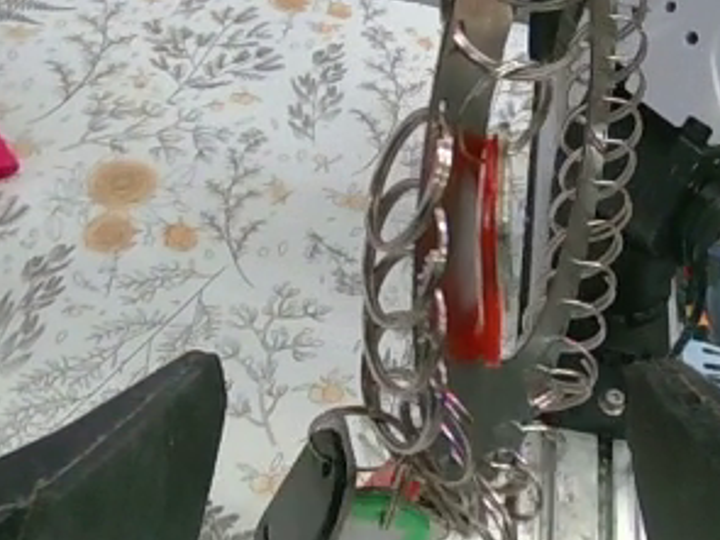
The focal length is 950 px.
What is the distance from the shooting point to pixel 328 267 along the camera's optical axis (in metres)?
0.548

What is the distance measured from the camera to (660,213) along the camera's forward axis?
1.490ft

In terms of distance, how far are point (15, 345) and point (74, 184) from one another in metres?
0.117

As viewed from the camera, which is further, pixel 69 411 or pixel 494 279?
pixel 69 411

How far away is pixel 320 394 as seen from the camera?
0.492 m

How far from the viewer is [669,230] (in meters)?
0.462

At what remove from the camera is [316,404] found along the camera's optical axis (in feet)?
1.597

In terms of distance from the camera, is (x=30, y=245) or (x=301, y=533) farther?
(x=30, y=245)

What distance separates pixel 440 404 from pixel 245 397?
342 mm

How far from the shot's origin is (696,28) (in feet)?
1.344

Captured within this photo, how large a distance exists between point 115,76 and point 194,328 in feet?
0.709

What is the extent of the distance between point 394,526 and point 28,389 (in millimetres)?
347

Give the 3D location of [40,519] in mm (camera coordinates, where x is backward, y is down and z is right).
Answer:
(-86, 22, -28)

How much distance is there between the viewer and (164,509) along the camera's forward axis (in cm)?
12.0

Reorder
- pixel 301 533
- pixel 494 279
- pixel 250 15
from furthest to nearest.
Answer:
pixel 250 15 → pixel 301 533 → pixel 494 279

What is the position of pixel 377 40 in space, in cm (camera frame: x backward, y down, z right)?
(-69.4, -16.8, 1.3)

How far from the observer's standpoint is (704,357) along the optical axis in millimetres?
529

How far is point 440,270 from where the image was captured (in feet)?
0.476

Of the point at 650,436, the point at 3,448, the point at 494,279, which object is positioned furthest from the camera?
the point at 3,448

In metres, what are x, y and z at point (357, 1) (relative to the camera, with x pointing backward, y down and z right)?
(-0.725, -0.205, -0.001)

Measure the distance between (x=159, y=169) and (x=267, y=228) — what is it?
79mm

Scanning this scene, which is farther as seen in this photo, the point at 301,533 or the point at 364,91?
the point at 364,91

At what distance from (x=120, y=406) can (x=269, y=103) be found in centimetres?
53.2
